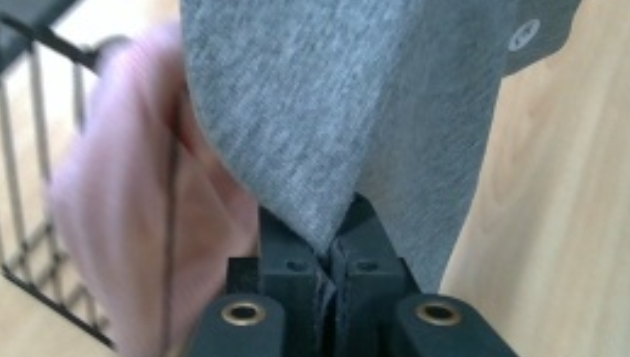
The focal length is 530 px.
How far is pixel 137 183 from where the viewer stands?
0.222 m

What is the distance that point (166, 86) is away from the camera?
21.8 centimetres

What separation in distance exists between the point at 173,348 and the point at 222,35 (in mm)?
289

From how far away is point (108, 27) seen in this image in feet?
1.740

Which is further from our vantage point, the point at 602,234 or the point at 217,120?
the point at 602,234

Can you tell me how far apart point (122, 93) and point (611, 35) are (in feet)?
1.471

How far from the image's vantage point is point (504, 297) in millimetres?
358

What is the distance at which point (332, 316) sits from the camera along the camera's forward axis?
8.9cm

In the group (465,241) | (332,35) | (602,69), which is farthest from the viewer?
(602,69)

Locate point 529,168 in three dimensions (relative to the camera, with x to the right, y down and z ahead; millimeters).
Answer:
(158, -7, 415)

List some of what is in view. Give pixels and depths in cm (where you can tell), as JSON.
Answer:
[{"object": "pink cloth", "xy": [142, 224], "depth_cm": 23.8}, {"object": "wire basket", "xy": [1, 151]}, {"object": "grey cloth", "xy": [349, 64], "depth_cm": 9.1}]

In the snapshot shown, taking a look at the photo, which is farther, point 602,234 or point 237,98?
point 602,234

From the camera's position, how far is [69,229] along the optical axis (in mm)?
234

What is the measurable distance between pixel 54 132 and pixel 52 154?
2.5cm

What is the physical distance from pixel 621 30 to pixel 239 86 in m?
0.507

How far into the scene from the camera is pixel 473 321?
0.236ft

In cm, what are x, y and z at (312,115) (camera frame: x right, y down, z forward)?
(-0.1, -1.1, 9.3)

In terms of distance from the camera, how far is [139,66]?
0.697ft
